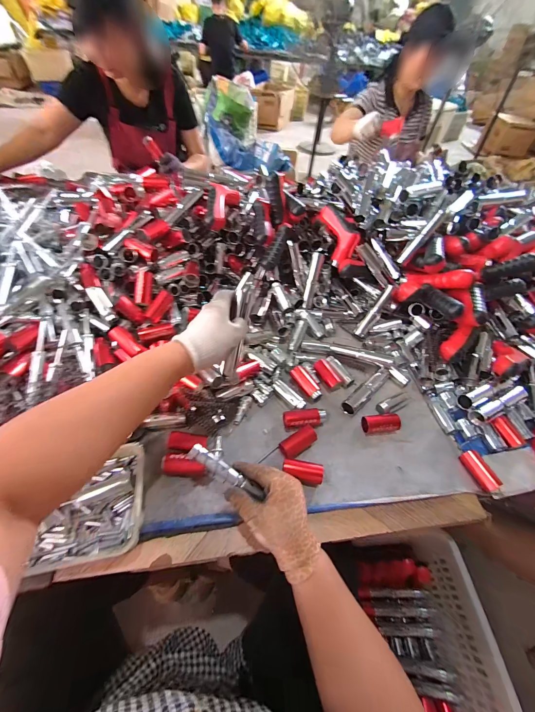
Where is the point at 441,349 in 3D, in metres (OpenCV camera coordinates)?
(0.345, -0.012, 0.567)

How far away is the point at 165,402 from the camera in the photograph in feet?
1.585

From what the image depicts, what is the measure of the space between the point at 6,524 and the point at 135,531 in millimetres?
150

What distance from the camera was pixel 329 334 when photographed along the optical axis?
652mm

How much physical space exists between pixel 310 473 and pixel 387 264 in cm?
49.6

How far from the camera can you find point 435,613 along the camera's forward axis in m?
0.690

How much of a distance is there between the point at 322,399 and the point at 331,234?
1.265 feet

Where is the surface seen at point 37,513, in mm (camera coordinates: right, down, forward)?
(-210, 143, 260)

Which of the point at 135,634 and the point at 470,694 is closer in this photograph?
the point at 470,694

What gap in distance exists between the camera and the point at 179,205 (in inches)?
24.11

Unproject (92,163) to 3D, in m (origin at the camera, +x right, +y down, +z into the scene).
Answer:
(-1.218, -1.336, 1.985)

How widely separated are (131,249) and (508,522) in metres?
0.917

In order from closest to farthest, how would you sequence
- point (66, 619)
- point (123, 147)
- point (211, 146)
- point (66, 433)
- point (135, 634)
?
point (66, 433), point (66, 619), point (135, 634), point (123, 147), point (211, 146)

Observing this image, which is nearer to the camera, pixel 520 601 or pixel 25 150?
pixel 520 601

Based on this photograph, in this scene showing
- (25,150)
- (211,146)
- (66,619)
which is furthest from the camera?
(211,146)

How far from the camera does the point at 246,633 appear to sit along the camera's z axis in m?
0.487

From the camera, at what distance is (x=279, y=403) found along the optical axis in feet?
1.741

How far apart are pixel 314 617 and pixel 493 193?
3.076 ft

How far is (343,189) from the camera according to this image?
2.146 ft

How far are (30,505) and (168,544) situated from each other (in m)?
0.198

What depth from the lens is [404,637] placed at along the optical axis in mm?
674

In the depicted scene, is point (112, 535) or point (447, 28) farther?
point (447, 28)

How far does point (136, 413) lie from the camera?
0.323 meters
